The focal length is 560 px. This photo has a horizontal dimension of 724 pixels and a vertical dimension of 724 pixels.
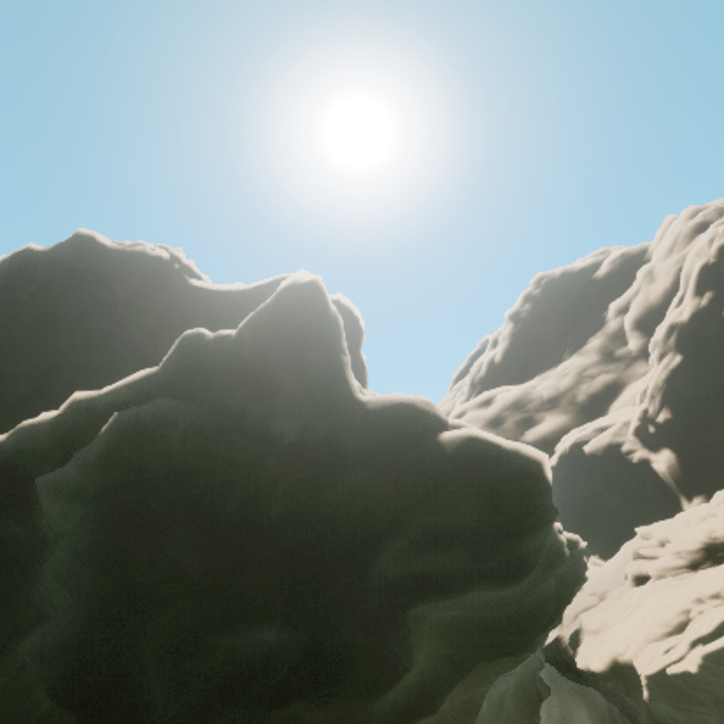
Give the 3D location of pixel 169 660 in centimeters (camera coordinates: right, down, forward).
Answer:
(-278, 435, 832)

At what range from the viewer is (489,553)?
30.5 feet

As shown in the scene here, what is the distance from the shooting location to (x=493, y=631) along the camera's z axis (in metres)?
10.5

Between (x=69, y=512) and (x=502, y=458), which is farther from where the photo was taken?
(x=69, y=512)

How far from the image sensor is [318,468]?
9.75 meters

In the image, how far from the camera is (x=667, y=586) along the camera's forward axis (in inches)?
990

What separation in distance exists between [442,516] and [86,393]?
26.8 feet

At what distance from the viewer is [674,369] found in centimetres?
4816

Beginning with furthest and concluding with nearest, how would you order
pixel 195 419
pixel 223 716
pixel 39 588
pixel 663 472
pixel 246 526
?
pixel 663 472 → pixel 39 588 → pixel 195 419 → pixel 246 526 → pixel 223 716

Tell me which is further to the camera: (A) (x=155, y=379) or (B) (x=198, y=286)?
(B) (x=198, y=286)

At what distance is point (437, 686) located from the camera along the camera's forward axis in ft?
33.2

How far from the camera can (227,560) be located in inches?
362

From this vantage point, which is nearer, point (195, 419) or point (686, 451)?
point (195, 419)

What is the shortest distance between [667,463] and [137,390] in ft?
150

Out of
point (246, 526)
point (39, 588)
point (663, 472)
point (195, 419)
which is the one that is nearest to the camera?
point (246, 526)

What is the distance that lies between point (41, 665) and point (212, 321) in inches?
1446

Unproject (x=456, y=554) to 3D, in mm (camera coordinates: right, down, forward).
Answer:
(1599, 3224, 9245)

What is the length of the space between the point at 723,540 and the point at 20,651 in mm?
28499

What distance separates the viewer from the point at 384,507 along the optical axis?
8.82m

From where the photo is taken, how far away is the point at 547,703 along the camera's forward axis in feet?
159

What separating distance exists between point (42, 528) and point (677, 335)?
2008 inches

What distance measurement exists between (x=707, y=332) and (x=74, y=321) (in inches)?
1964

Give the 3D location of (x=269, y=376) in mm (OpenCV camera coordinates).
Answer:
(-1674, 272, 10416)
